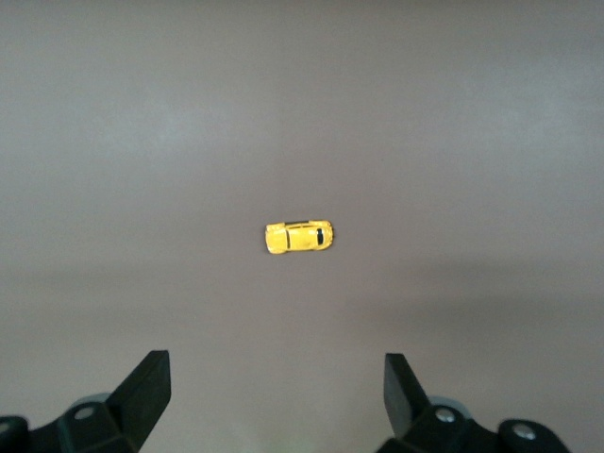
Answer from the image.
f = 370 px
Is the yellow beetle car at (307,235) more than 2.4 centimetres in width?
Answer: Yes
